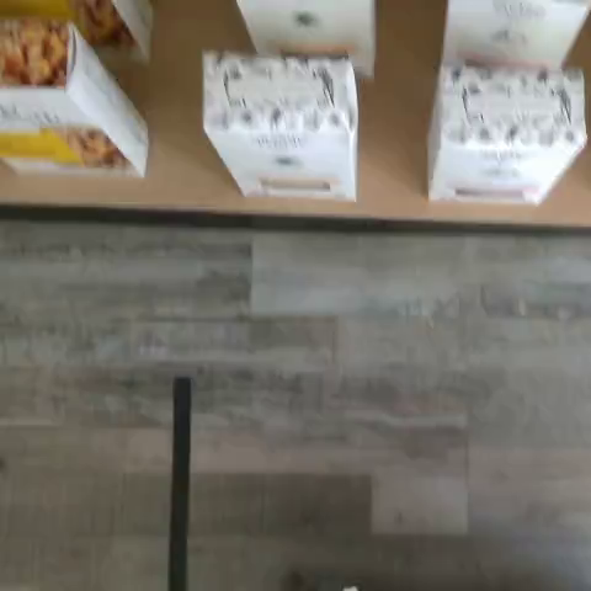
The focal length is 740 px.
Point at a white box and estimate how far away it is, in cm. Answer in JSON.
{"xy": [280, 122], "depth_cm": 60.7}
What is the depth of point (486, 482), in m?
0.816
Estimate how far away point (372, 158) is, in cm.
79.5
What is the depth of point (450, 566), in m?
0.801
